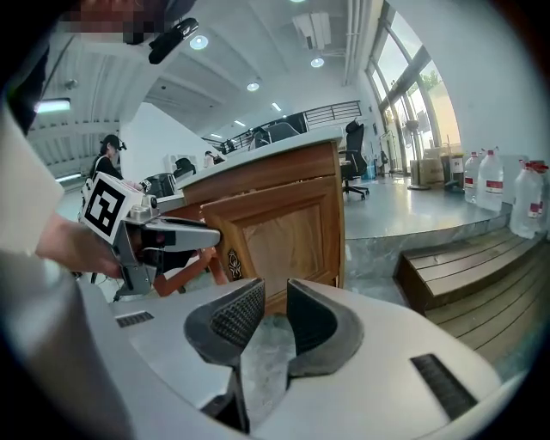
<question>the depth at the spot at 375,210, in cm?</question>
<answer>~104.4 centimeters</answer>
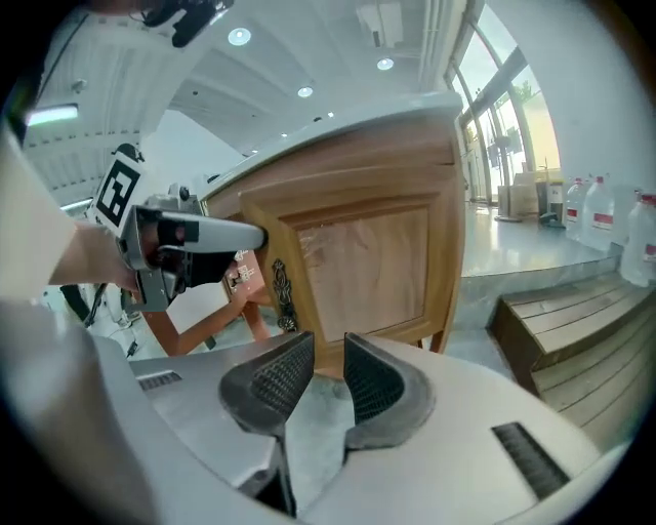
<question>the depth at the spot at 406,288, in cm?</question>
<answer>~24.3 centimeters</answer>
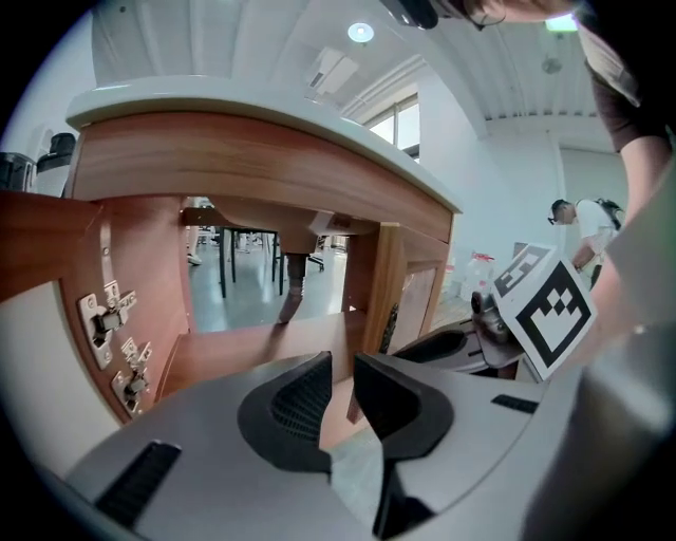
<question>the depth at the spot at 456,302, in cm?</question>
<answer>~141.6 centimeters</answer>
